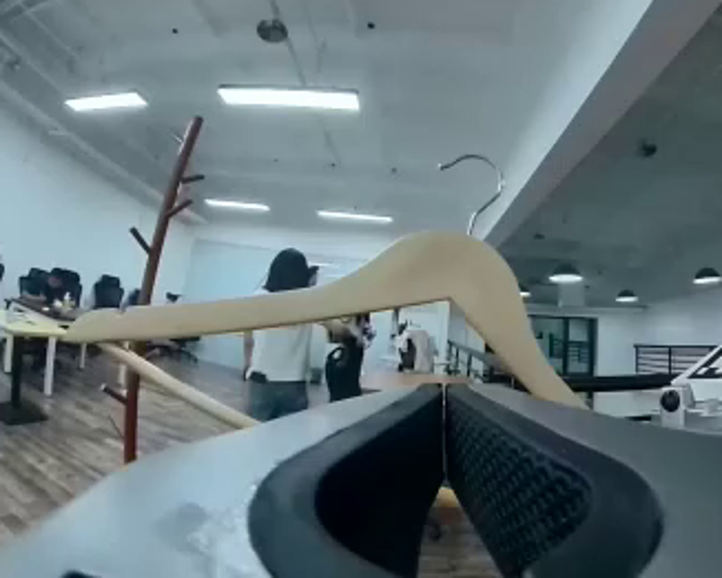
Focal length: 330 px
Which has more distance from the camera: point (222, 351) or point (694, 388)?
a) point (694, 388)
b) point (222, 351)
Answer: b)
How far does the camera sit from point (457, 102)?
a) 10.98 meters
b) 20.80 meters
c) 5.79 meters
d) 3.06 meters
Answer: d)
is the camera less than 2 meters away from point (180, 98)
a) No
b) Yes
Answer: a)
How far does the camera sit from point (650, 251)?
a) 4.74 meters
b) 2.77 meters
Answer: a)
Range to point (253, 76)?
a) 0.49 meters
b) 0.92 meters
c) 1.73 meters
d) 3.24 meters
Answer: d)
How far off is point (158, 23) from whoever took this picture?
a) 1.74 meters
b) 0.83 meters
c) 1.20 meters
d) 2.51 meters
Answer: d)
